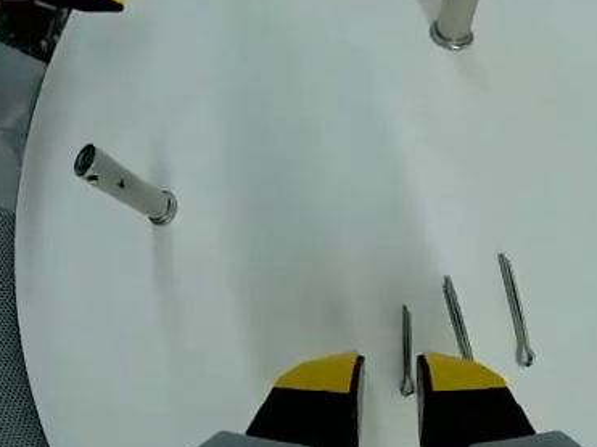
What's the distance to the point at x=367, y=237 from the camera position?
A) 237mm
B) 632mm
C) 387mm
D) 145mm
D) 145mm
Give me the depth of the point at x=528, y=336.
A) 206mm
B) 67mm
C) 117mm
C) 117mm
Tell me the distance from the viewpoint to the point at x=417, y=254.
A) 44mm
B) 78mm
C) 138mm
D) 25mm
C) 138mm
